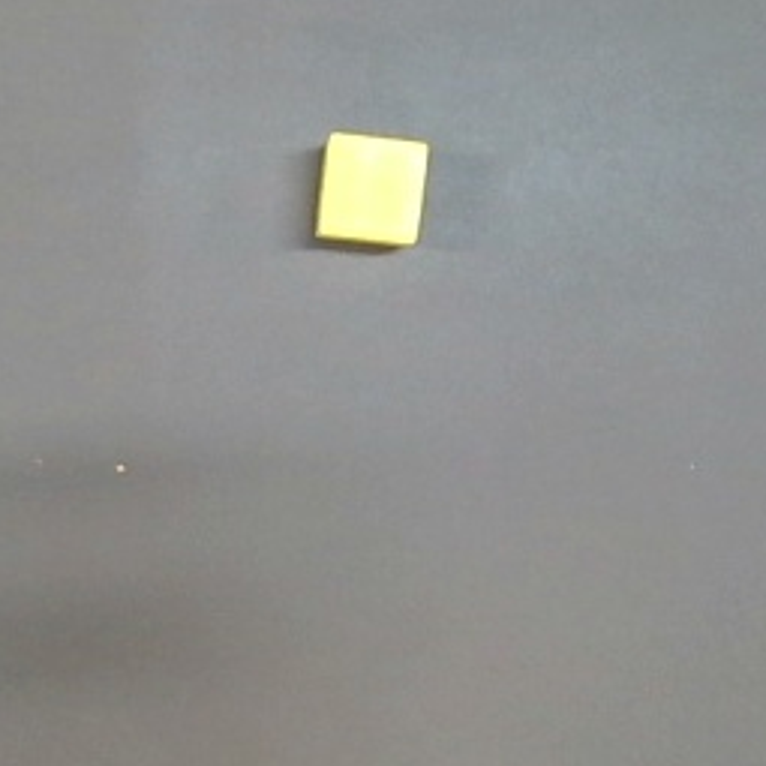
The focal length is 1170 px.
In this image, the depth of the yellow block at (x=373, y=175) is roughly 0.577m.
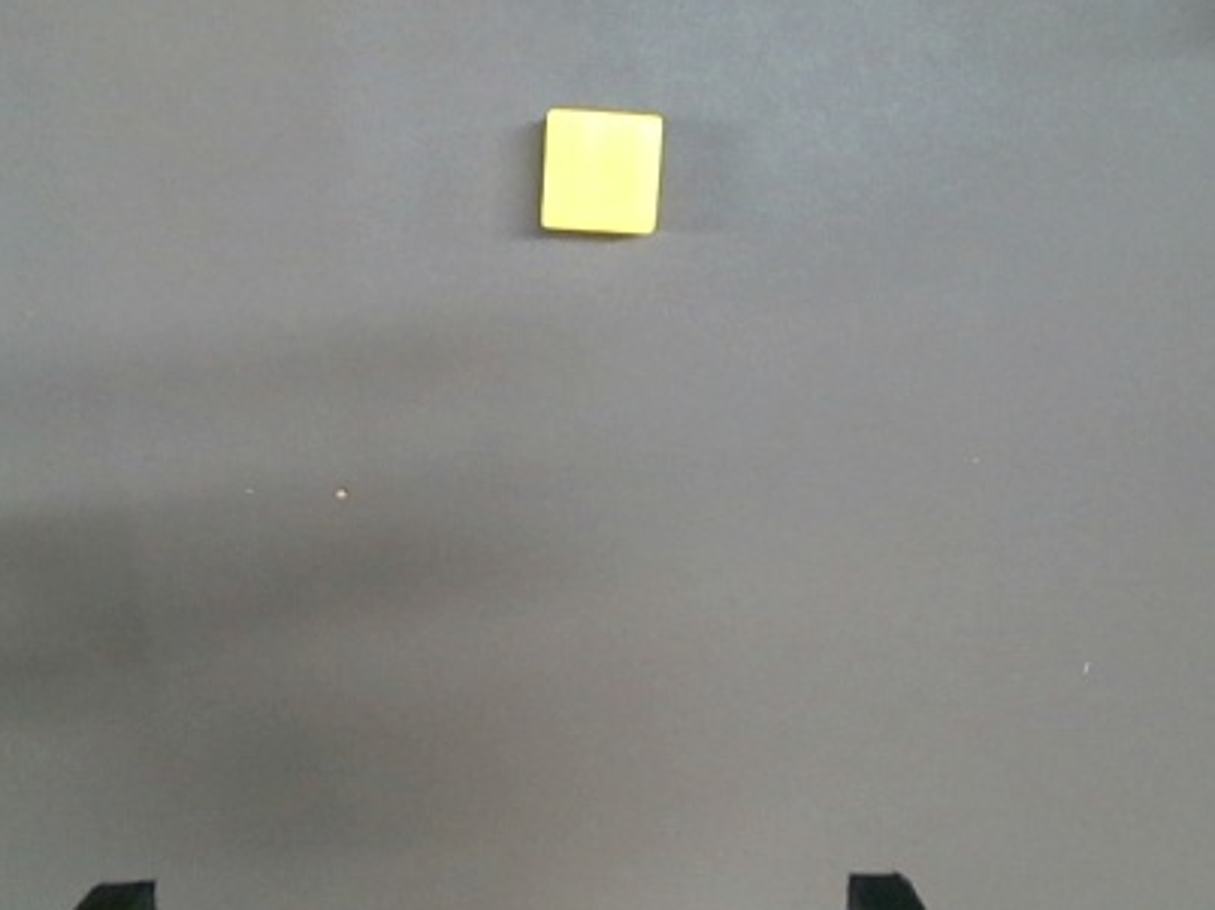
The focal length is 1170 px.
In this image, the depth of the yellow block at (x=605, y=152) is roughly 0.502m.
